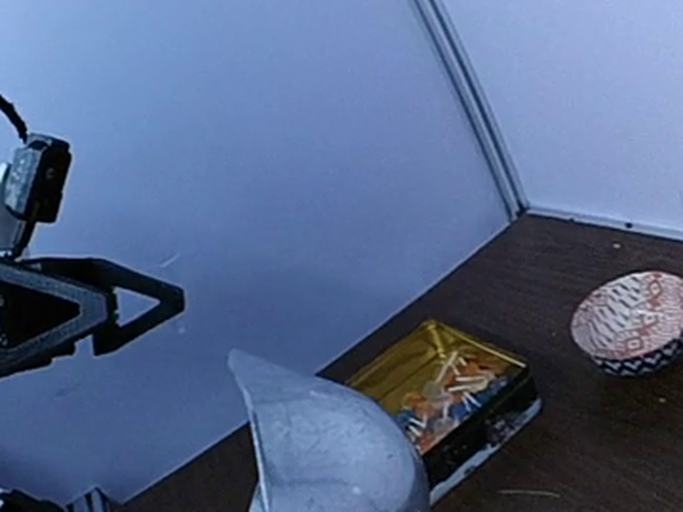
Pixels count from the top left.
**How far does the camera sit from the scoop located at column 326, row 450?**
~11.9 cm

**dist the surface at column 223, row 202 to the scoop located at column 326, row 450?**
~67.9 cm

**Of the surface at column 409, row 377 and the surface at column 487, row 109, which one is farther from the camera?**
the surface at column 487, row 109

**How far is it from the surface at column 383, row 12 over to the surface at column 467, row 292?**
~38.6 cm

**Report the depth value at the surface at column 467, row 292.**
~81.0 cm

